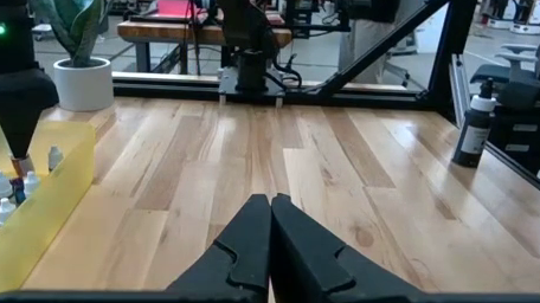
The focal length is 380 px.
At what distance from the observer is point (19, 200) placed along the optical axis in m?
0.377

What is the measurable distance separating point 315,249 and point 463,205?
459 millimetres

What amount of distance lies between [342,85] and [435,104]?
0.188 m

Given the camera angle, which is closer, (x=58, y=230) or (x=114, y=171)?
(x=58, y=230)

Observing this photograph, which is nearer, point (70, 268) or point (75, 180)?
point (70, 268)

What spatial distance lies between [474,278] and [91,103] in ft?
2.170

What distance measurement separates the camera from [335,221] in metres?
0.420

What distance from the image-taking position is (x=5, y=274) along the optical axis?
279 millimetres

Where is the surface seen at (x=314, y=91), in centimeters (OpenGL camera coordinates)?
(9.1, 12.5, -81.4)

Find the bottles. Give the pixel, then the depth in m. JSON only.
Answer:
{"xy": [1, 187], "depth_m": 0.374}

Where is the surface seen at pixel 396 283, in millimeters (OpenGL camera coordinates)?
(20, -21, -63)

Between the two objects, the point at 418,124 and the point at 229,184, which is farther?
the point at 418,124

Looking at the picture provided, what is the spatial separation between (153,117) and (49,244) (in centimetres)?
37.2

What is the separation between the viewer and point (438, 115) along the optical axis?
2.575 ft

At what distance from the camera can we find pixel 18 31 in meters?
0.312

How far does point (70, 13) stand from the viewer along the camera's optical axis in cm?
67.7

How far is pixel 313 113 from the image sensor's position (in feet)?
2.476

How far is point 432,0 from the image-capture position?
743mm
